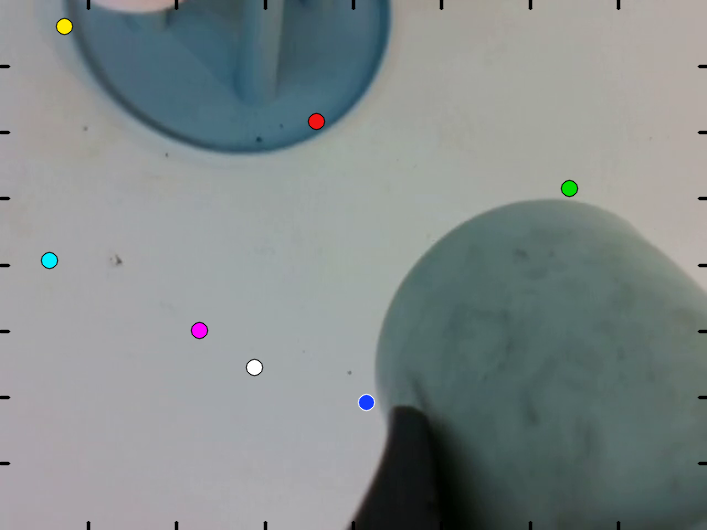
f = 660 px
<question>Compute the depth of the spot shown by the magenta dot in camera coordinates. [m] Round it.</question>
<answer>0.37 metres</answer>
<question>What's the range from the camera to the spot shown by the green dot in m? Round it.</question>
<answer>0.43 metres</answer>
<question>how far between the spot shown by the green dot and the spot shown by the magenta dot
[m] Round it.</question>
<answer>0.25 metres</answer>
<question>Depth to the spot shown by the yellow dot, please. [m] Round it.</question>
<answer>0.39 metres</answer>
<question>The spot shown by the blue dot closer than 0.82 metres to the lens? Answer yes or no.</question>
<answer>yes</answer>
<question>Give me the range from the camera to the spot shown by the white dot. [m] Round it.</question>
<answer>0.37 metres</answer>
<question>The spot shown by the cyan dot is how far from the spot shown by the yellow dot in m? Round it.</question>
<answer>0.14 metres</answer>
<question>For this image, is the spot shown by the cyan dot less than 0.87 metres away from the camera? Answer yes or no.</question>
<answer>yes</answer>
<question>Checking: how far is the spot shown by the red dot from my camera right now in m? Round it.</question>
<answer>0.40 metres</answer>
